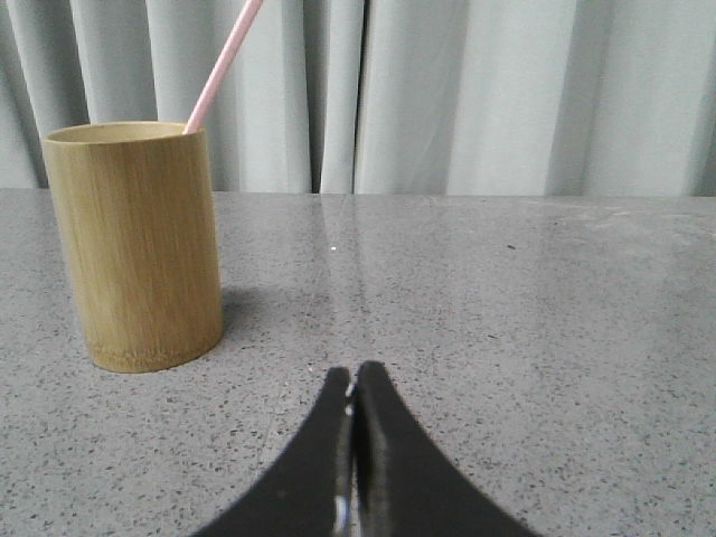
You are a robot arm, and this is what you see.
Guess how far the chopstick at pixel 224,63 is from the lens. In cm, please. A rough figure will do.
30 cm
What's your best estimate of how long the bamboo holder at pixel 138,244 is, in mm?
147 mm
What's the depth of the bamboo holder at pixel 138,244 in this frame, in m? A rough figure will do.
0.28 m
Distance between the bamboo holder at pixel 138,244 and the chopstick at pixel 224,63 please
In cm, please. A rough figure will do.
11 cm
